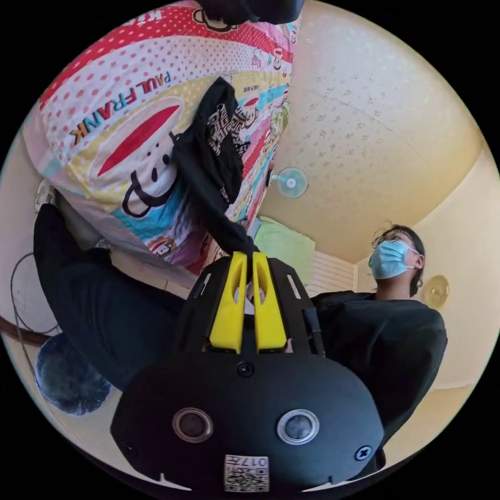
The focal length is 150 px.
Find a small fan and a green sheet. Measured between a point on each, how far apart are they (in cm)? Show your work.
Small fan: pixel (292, 181), depth ≈ 129.7 cm
Green sheet: pixel (273, 238), depth ≈ 217.7 cm
Offset across the image ≈ 47.7 cm
Depth offset = 217.7 − 129.7 = 88.0 cm
Straight-line distance = √(offset across the image² + depth offset²) = √(47.7² + 88.0²) = 100.1 cm
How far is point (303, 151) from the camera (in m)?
1.19
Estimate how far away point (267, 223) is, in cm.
223.1
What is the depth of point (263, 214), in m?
2.23
